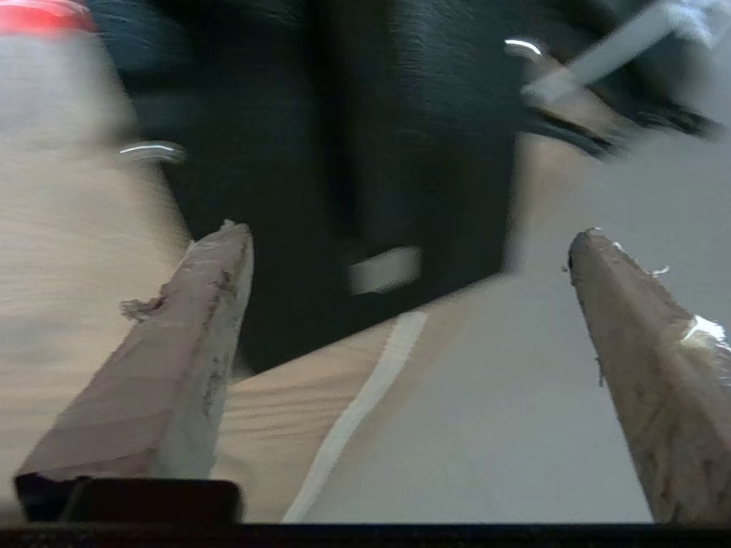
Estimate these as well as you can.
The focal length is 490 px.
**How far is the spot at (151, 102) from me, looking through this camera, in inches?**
I'd say 7 inches.

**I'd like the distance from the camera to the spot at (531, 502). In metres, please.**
It's about 0.46 metres away.

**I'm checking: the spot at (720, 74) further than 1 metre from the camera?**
No.

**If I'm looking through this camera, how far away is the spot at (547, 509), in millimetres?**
I'd estimate 448 millimetres.

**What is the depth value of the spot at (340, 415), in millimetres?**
It's about 607 millimetres away.

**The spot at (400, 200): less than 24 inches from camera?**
Yes.

